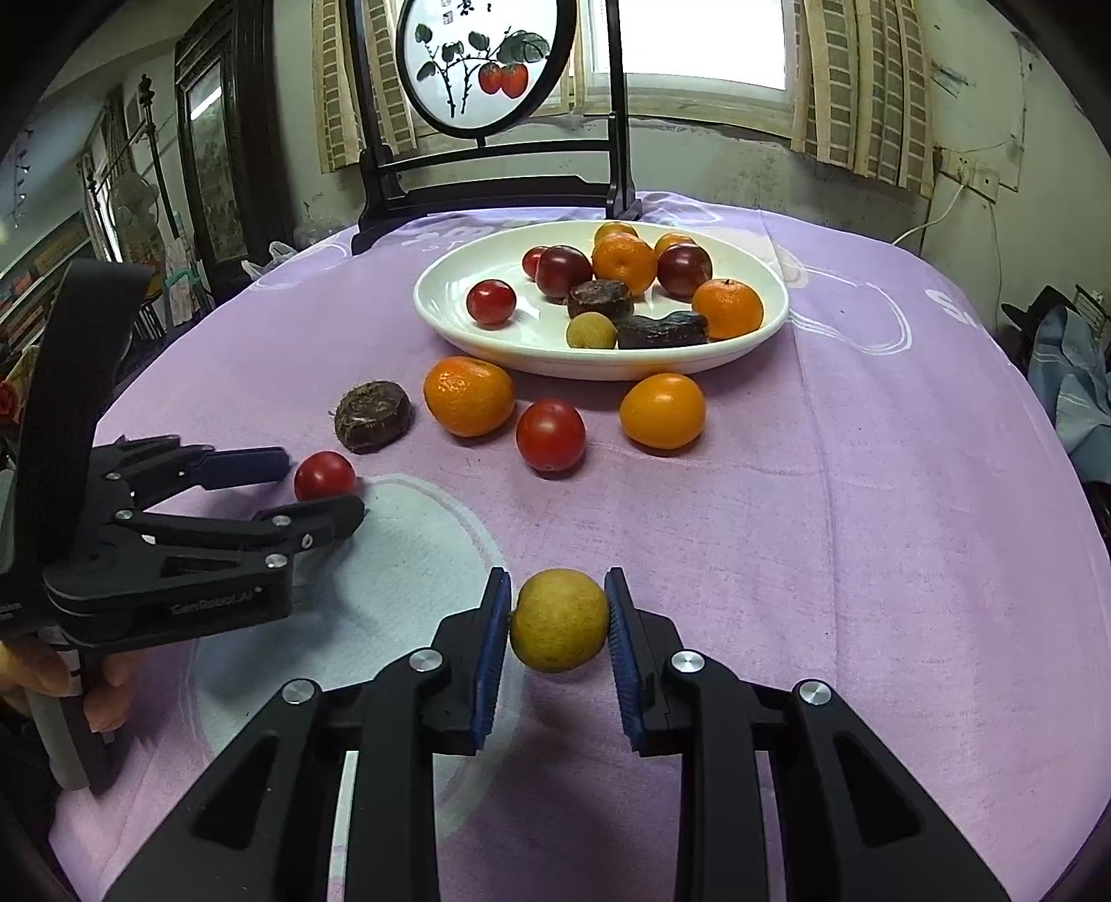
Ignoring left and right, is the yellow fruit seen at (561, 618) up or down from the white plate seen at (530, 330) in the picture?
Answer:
down
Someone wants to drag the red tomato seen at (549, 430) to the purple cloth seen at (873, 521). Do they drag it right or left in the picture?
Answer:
right
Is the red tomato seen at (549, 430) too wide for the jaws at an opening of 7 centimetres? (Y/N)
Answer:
N
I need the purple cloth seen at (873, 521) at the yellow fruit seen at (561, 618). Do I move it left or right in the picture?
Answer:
left
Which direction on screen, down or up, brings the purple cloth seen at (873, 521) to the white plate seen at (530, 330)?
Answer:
up
